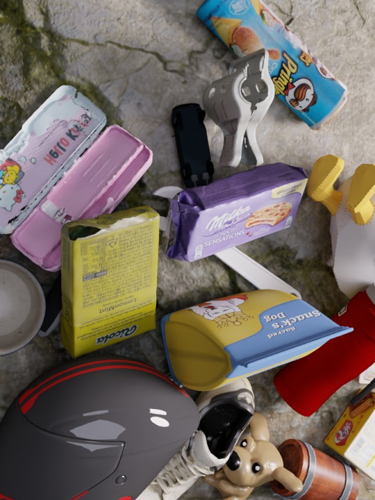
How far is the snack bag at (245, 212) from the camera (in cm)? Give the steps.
Opposite edges: (168, 231), (304, 189)
Actual size ≈ 18.6 cm
Apparent size = √((304 − 168)² + (231 − 189)²) = 142 px
Focal length ≈ 640 px
Distance = focal length × actual size ÷ apparent size = 640 × 18.6 ÷ 142 = 83.8 cm
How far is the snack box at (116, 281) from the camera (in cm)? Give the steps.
Opposite edges: (107, 214), (106, 346)
Actual size ≈ 16.0 cm
Apparent size = √((107 − 106)² + (346 − 214)²) = 132 px
Distance = focal length × actual size ÷ apparent size = 640 × 16.0 ÷ 132 = 77.6 cm
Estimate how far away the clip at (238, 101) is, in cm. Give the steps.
Opposite edges: (238, 58), (257, 165)
Actual size ≈ 14.1 cm
Apparent size = √((257 − 238)² + (165 − 58)²) = 109 px
Distance = focal length × actual size ÷ apparent size = 640 × 14.1 ÷ 109 = 82.8 cm
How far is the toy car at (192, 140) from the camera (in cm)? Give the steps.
Opposite edges: (185, 103), (198, 186)
Actual size ≈ 11.2 cm
Apparent size = √((198 − 185)² + (186 − 103)²) = 84 px
Distance = focal length × actual size ÷ apparent size = 640 × 11.2 ÷ 84 = 85.3 cm
